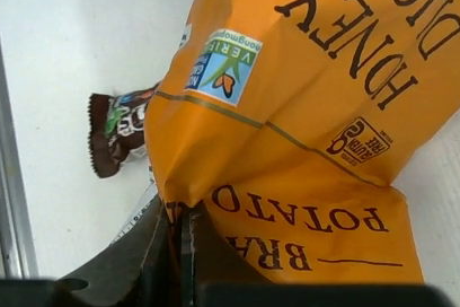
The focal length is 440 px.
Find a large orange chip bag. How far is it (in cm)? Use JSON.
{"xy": [342, 38], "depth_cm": 12.7}
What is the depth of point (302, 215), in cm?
15.2
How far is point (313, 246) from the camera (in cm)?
14.8
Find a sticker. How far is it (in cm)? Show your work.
Position in the image: (224, 64)
Opposite edges: (211, 96), (237, 32)
Size in pixels = sqrt((237 - 211)**2 + (96 - 32)**2) = 69 px
Physical size ~ 1.8 cm
Distance = focal length * physical size / size in pixels = 440 * 1.8 / 69 = 11.5 cm
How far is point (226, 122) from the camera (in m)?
0.118
